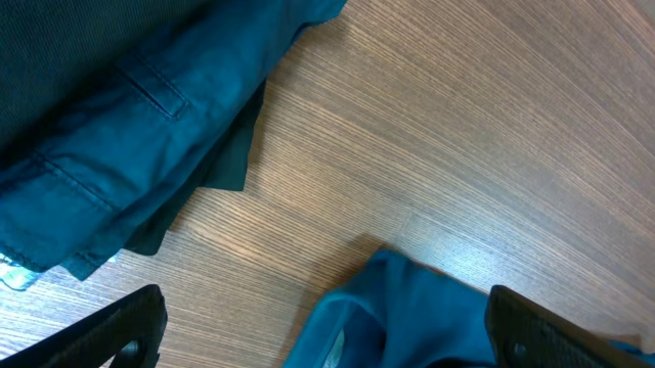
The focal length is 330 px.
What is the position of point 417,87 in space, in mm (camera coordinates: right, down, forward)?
(75, -82, 279)

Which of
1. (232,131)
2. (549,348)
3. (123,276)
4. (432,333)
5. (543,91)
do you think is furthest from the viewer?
(543,91)

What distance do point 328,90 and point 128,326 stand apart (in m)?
0.218

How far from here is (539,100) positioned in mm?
313

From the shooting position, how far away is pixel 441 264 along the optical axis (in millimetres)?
316

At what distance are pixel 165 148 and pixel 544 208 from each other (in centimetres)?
35.1

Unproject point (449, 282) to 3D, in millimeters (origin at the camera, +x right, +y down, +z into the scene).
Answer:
(115, 93, 314)

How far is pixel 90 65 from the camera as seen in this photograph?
13.1 centimetres

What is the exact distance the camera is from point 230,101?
7.16 inches

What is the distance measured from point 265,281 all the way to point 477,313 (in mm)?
201

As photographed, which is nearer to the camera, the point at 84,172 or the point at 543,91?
the point at 84,172

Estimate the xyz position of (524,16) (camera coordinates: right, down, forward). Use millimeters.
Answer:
(175, -150, 293)

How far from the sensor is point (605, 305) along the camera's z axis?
0.386 meters

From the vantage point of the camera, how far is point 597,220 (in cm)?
35.9

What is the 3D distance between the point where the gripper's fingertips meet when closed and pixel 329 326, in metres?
0.210

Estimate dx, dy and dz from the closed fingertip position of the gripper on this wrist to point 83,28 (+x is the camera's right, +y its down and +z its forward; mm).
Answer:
(-88, -91, 24)

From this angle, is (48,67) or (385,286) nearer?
(48,67)

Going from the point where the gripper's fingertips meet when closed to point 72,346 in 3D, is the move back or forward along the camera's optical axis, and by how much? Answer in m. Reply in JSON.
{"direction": "back", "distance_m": 0.033}

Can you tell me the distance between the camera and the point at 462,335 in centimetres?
29.4

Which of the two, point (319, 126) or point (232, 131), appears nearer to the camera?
point (232, 131)

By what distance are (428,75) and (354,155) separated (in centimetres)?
9.3

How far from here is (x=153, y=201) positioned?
189 millimetres

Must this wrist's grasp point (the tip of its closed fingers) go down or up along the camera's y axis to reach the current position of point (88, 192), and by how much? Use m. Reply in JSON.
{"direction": "up", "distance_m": 0.030}

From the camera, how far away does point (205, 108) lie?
176 mm

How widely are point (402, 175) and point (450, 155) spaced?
0.163 ft

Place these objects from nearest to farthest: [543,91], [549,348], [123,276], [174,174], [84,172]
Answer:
1. [549,348]
2. [84,172]
3. [174,174]
4. [123,276]
5. [543,91]

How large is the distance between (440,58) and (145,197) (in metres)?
0.247
